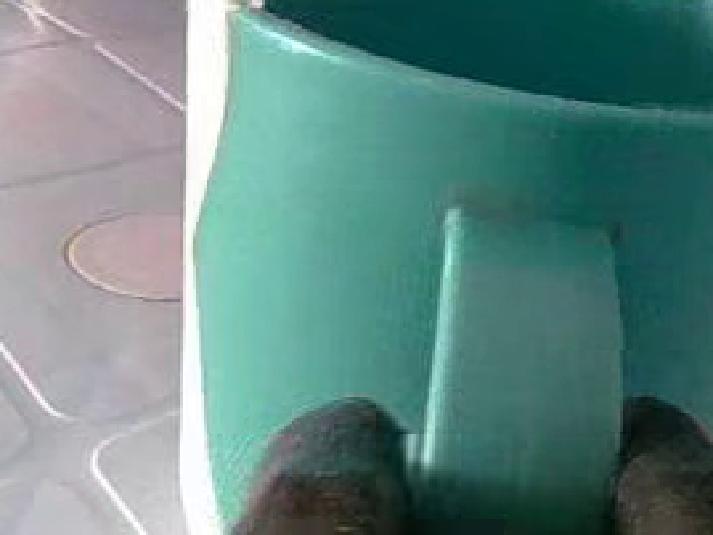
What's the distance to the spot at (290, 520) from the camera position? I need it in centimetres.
7.1 cm
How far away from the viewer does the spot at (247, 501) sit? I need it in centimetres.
7.8 cm
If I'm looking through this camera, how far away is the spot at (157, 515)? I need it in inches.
7.1 in
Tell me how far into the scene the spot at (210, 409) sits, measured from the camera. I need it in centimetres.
14.2 cm
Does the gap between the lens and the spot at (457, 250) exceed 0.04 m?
yes
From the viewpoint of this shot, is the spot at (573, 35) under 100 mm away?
no
